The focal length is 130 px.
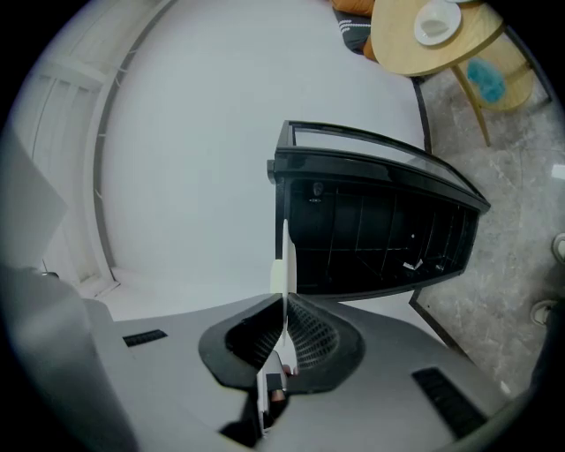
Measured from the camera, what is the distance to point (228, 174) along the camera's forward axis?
68.2cm

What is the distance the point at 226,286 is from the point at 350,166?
3.094ft

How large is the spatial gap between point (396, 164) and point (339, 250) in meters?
0.536

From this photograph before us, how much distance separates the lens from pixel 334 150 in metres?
0.250

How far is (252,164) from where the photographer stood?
0.674 metres

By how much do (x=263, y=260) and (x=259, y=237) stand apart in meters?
0.149

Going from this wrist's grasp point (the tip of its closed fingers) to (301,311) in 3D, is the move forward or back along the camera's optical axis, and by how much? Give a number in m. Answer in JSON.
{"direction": "back", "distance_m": 0.023}

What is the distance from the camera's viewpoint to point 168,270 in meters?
0.806

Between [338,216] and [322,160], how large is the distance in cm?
46.2

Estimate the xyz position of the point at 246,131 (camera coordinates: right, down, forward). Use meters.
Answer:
(-0.212, -0.542, 0.636)

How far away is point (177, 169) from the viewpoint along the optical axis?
0.666 metres

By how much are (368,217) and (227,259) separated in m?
0.868

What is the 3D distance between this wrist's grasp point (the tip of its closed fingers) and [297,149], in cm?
25.9

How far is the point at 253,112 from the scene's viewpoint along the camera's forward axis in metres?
0.613

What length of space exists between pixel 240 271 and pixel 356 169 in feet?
2.627

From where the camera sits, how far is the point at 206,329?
45 millimetres

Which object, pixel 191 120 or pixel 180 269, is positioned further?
pixel 180 269

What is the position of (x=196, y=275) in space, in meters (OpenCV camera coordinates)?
(-0.622, 0.342, 0.810)

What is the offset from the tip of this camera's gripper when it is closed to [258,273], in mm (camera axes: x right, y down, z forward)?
(-157, 232, 689)

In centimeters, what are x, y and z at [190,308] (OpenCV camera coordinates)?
(-73.8, 63.5, 81.7)

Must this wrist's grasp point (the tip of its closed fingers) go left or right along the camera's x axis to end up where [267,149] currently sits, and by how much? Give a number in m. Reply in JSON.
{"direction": "left", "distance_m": 0.083}

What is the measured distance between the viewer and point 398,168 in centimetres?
25.3

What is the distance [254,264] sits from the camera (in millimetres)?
784
